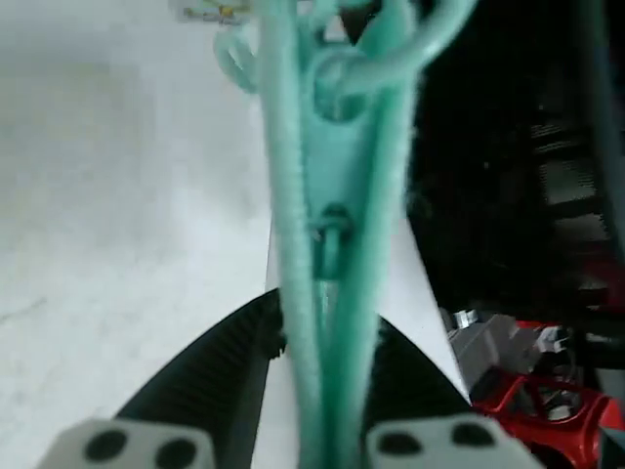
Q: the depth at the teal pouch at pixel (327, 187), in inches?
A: It's about 3.8 in away.
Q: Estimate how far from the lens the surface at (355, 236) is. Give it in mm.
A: Looks like 96 mm.
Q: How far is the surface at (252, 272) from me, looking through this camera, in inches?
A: 14.6 in, roughly.
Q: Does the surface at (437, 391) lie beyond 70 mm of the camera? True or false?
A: true
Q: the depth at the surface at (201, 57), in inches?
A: The camera is 14.2 in from the surface at (201, 57).
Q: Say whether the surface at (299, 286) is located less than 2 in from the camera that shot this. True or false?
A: false
